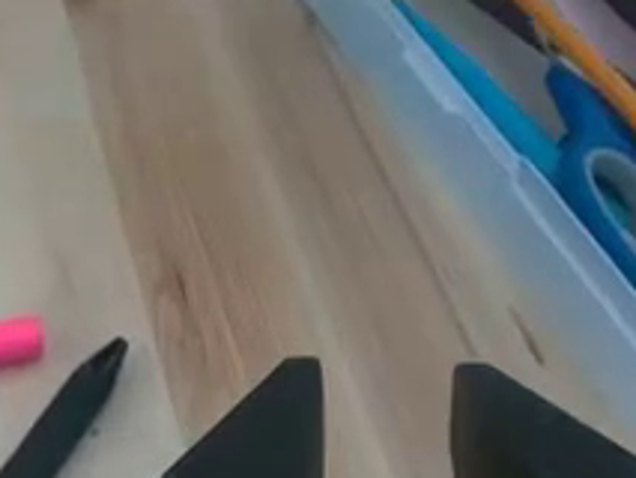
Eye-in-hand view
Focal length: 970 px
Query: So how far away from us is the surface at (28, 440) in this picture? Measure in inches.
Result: 7.8 in
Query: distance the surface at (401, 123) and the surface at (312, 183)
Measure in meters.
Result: 0.038 m
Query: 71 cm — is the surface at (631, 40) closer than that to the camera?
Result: yes
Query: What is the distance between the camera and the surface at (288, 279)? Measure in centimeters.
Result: 24.7 cm
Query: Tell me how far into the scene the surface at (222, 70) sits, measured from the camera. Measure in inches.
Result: 11.5 in
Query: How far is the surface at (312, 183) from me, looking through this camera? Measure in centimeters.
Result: 27.1 cm
